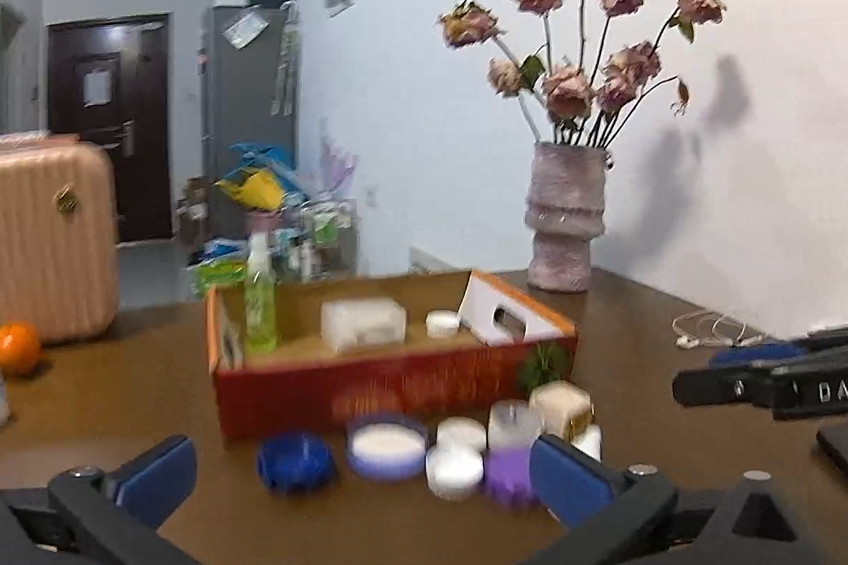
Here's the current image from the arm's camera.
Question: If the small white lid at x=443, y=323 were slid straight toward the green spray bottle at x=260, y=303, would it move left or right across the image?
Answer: left

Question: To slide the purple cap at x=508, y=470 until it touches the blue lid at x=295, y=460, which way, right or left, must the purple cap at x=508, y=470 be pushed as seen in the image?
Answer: left

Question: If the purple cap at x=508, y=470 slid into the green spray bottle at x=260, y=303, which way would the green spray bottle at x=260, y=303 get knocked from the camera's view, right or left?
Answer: left

